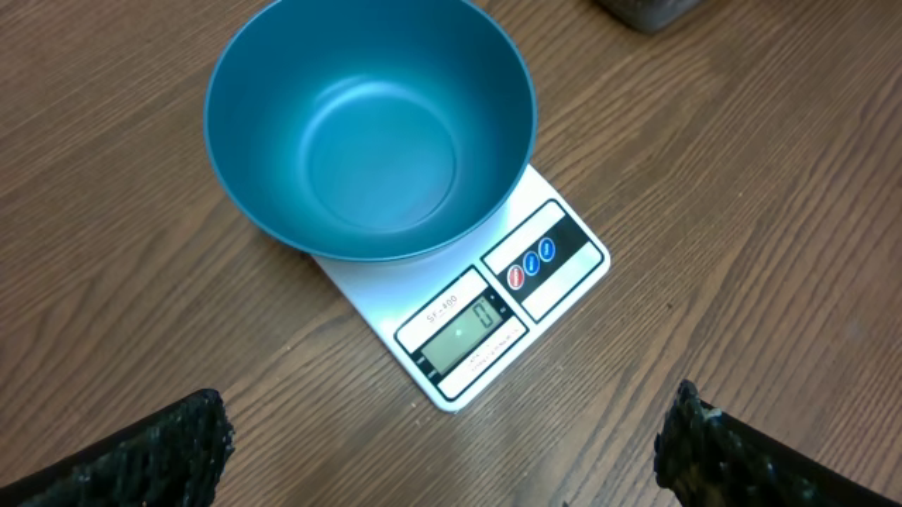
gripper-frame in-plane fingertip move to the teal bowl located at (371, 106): 0.056m to the left; 0.026m up
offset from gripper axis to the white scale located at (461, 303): 0.005m to the right; 0.082m down
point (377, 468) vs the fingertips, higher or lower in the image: lower
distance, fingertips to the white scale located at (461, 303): 0.194m
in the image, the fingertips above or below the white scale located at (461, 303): below
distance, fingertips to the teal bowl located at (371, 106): 0.262m
